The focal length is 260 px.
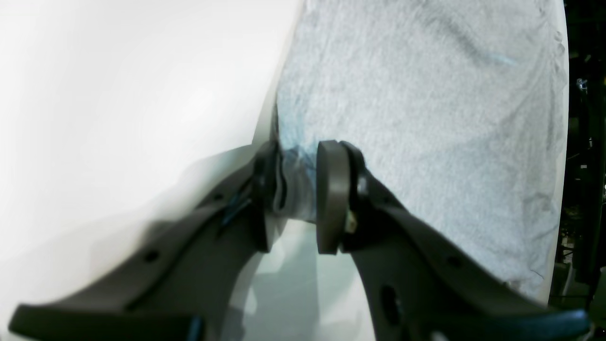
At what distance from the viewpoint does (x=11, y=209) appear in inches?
2.95

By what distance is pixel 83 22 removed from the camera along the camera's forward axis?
8.3 centimetres

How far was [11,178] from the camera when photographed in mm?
75

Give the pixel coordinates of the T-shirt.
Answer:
[425, 95]

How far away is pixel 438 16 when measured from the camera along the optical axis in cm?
18.5
